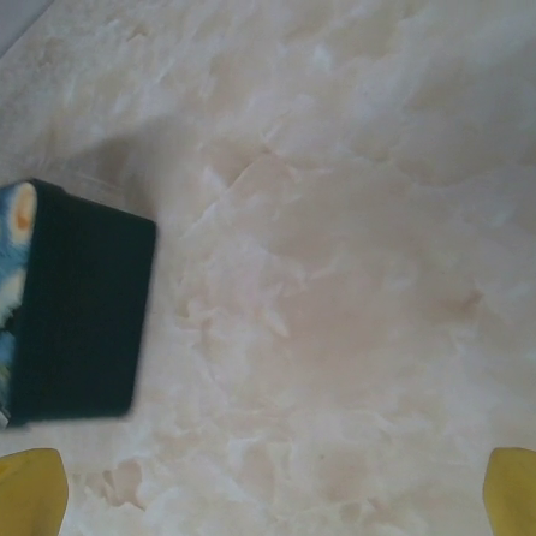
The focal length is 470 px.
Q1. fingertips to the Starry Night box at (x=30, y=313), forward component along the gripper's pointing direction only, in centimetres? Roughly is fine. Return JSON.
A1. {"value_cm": 14}

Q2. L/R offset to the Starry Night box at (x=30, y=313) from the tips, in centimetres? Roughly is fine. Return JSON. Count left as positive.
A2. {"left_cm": 12}

